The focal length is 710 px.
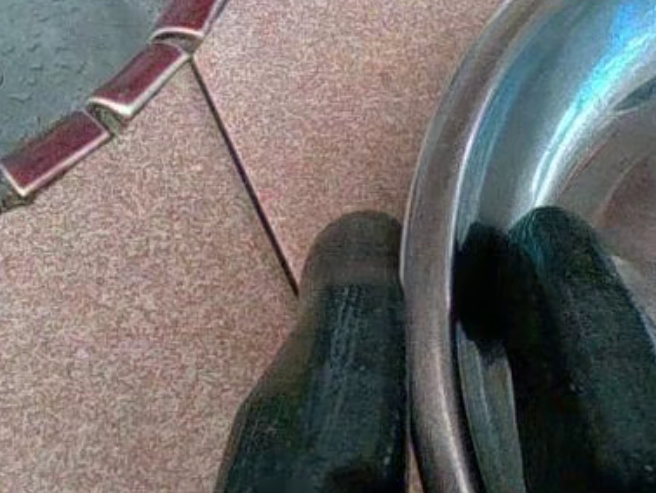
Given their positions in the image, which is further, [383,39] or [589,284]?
[383,39]

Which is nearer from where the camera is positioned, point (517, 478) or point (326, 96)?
point (517, 478)

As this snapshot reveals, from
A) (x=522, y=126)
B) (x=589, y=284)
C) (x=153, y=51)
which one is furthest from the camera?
(x=153, y=51)

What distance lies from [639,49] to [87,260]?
0.10 m

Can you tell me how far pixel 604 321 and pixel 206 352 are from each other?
0.06 metres

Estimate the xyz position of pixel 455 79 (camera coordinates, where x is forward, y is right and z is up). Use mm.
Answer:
(105, 19, 26)

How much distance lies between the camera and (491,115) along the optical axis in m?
0.10

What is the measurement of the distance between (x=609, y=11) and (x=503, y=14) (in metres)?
0.02

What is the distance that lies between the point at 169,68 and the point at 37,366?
5.6 cm

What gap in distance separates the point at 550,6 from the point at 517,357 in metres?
0.06

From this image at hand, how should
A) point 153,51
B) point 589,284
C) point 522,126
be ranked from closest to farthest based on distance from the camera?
point 589,284 → point 522,126 → point 153,51

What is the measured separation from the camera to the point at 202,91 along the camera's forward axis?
0.13 metres

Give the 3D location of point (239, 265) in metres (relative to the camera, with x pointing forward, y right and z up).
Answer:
(0.114, -0.014, -0.003)

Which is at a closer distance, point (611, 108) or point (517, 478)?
point (517, 478)

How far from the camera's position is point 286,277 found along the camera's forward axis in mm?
112

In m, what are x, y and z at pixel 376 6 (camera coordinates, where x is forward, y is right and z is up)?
(0.131, 0.009, 0.046)

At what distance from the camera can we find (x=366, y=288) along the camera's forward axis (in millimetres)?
81

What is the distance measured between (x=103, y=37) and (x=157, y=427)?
267 mm

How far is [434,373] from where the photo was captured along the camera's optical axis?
78mm

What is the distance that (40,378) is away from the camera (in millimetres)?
110

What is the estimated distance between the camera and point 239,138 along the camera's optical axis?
123mm

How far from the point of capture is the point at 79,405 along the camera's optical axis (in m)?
0.11

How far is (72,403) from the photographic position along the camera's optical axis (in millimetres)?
108
